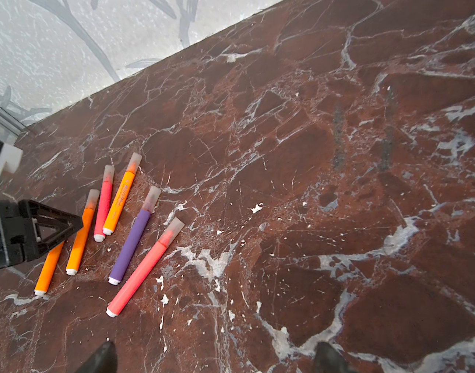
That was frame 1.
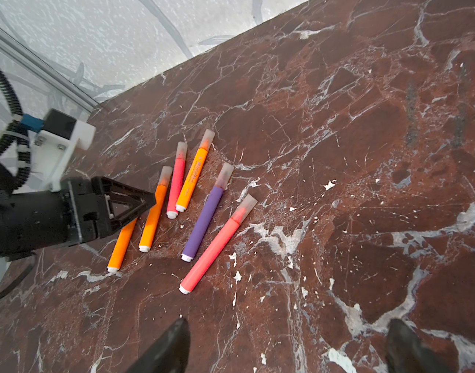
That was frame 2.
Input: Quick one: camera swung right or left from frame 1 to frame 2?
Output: Left.
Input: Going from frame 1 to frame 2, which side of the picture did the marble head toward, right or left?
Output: Right.
